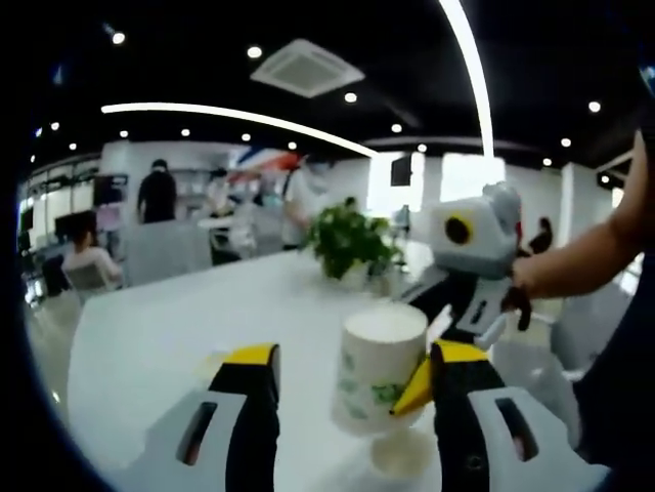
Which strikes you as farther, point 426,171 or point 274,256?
point 426,171

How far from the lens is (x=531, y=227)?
3.78m

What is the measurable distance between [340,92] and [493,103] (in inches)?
92.43

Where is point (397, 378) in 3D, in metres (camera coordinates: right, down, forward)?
(0.027, 0.073, 0.109)

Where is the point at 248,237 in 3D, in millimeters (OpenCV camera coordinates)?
(-1291, -188, 2551)

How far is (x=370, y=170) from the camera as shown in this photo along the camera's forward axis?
6230mm

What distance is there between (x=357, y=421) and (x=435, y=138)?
5022 millimetres

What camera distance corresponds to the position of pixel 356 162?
647.5cm

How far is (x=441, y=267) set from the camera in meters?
0.20

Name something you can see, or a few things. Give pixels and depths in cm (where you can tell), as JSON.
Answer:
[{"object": "white table", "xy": [154, 338]}, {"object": "green plant", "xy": [348, 241], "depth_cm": 73.1}, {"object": "paper cup", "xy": [377, 375], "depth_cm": 10.9}]

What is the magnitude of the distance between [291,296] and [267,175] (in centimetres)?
531.1

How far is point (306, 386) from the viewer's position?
0.36 meters

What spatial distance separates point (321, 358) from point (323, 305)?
26.0 centimetres

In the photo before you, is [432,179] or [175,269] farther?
[432,179]

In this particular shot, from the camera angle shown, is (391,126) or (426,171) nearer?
(391,126)

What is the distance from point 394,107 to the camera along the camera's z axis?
3.08 meters

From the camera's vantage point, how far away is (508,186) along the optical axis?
0.15m

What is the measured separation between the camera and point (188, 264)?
865 millimetres
